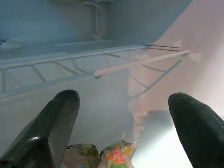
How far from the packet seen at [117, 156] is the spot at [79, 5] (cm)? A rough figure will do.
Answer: 34
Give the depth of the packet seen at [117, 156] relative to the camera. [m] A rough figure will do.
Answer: 0.20
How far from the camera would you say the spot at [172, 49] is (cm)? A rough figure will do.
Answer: 27
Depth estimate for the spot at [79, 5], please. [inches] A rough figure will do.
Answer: 14
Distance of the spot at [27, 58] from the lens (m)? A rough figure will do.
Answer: 0.20
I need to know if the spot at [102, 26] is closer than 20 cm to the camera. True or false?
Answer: false
